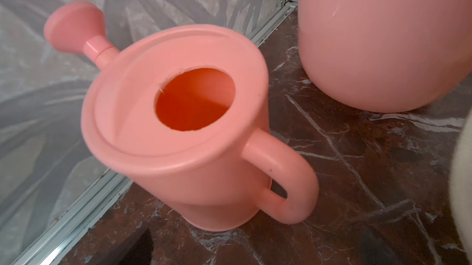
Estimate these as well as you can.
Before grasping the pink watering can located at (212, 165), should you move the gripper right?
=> No.
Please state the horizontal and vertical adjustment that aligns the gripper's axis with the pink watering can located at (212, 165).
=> Left 1.8 centimeters; up 3.0 centimeters.
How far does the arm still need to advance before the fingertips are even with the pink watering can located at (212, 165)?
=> 1.1 centimeters.
